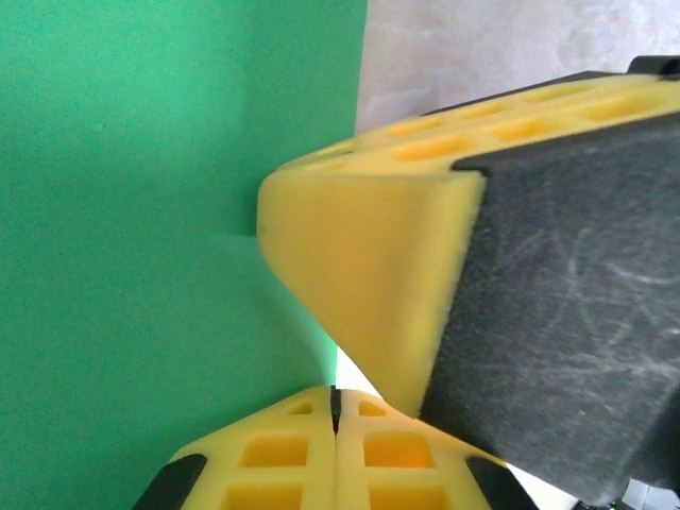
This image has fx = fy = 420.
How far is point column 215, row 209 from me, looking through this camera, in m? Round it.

0.07 m

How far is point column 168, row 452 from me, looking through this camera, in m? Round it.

0.07 m

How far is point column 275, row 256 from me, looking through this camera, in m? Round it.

0.07 m

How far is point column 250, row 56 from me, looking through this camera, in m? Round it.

0.07 m

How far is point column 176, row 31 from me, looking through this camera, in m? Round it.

0.06 m

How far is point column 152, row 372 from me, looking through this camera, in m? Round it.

0.07 m

